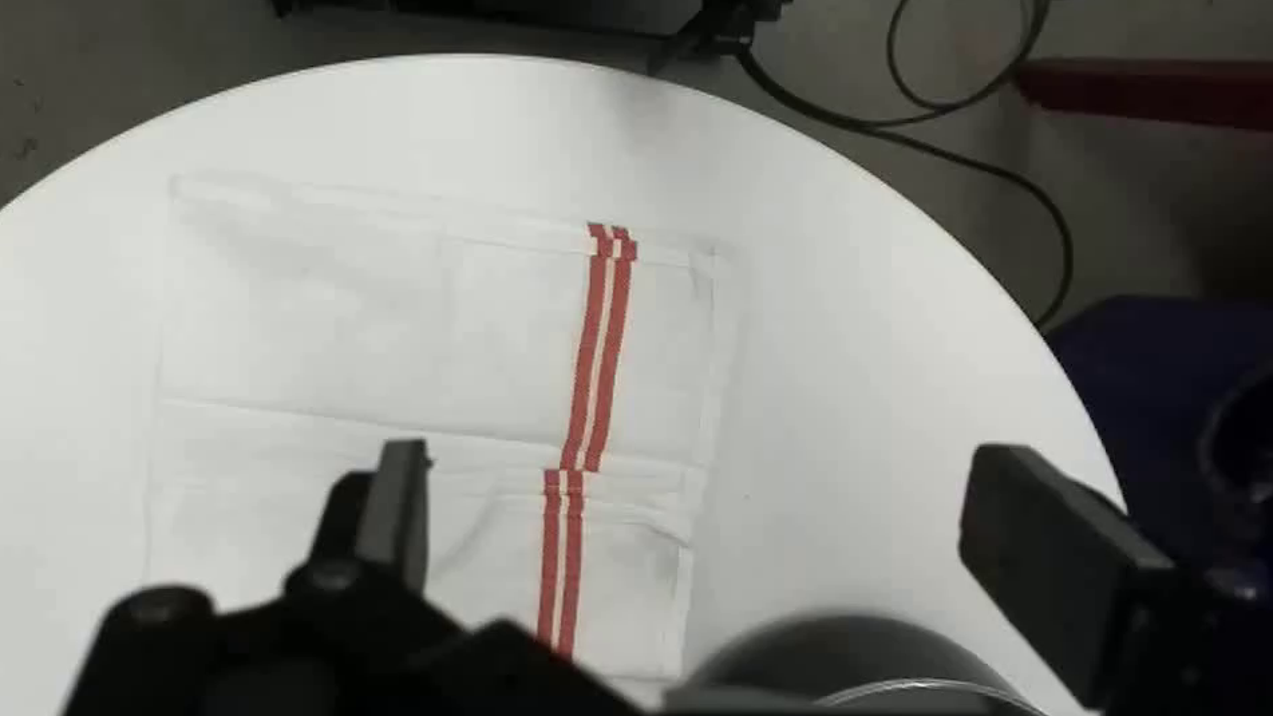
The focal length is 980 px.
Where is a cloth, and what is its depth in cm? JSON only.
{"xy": [383, 315], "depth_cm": 58.7}
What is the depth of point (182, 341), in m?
0.59
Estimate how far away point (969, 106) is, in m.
1.29
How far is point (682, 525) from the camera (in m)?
0.62
